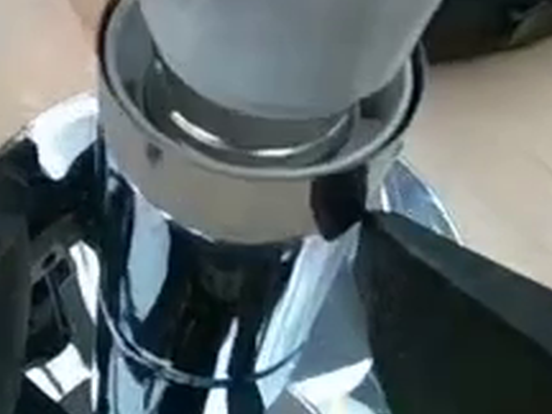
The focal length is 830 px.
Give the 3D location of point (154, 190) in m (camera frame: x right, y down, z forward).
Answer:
(-0.014, -0.002, 0.097)

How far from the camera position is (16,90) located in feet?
0.629

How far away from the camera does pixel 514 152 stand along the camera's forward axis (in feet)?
0.664

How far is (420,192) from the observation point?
19.1 cm

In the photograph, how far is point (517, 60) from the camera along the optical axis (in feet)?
0.717

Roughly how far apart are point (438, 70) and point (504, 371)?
14.3 cm

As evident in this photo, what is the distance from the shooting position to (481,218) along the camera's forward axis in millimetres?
191

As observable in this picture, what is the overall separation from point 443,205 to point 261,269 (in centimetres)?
9.1

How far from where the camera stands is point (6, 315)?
0.088 metres

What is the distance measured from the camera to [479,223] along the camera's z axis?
0.190 meters

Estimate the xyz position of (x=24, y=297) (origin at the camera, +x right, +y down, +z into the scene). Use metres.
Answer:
(-0.030, 0.011, 0.095)

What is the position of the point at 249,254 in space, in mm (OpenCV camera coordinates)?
(-4, 6, 104)

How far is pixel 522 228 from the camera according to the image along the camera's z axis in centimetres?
19.1

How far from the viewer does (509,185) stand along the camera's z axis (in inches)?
7.74
